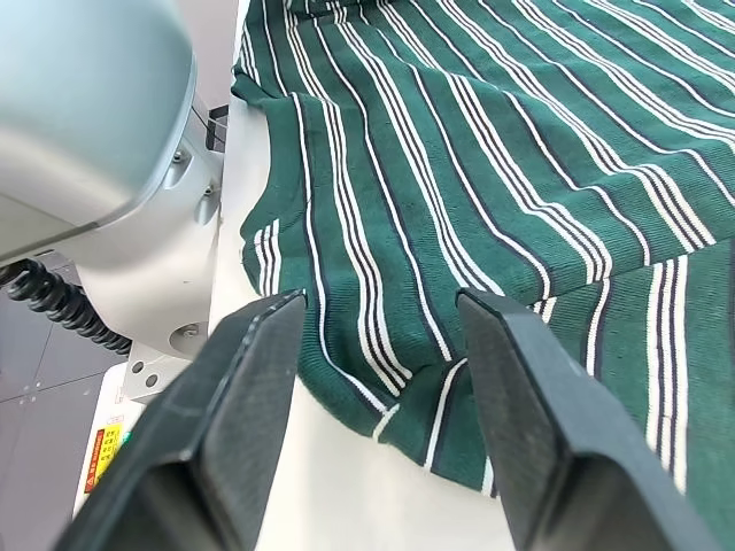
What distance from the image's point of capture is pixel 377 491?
0.104m

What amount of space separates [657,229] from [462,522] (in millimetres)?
109

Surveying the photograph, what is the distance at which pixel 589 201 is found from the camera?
125mm

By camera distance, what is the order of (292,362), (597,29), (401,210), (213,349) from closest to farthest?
(213,349), (292,362), (401,210), (597,29)

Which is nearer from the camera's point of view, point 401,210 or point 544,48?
point 401,210

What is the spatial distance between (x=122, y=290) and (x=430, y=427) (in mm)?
162

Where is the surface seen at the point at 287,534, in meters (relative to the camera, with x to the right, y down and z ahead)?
(-0.025, 0.073, 0.104)

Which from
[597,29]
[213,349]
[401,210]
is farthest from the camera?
[597,29]

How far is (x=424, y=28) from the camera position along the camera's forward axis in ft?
0.778

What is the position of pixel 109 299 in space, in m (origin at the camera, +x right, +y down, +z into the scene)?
(-0.131, 0.004, 0.174)

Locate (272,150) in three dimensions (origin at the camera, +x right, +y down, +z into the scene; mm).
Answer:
(-51, -72, 178)

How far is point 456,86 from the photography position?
18.0 cm

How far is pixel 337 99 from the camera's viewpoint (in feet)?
0.667

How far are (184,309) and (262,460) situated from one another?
14.1 cm

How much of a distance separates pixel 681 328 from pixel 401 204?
0.100m

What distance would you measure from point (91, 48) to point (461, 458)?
0.159 metres

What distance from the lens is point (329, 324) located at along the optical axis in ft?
0.386

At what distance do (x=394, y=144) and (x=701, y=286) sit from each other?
0.416 ft

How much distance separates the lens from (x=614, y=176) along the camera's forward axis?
129 mm

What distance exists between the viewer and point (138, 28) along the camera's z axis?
0.120 m

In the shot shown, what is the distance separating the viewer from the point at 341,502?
105 millimetres

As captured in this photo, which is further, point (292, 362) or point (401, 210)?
point (401, 210)

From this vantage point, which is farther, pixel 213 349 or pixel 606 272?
pixel 606 272
